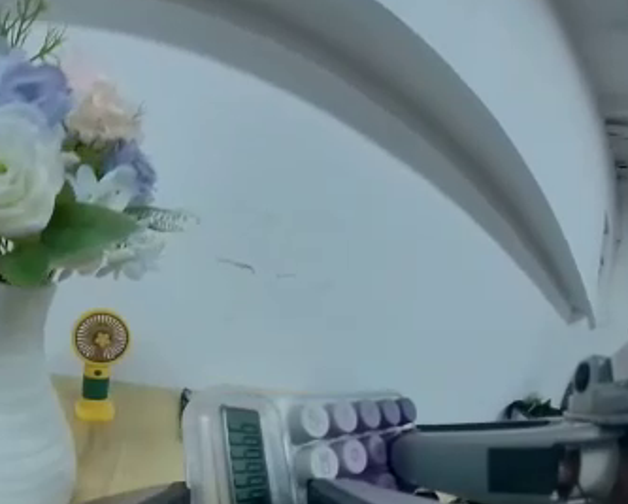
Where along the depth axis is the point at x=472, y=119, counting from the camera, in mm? 676 mm, roughly.
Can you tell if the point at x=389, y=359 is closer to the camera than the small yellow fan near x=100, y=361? No.
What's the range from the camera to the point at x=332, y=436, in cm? Looks like 11 cm.
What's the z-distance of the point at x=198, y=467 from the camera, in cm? Roughly 7 cm from the viewpoint.
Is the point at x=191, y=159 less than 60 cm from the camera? Yes.
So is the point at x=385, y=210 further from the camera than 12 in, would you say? Yes.
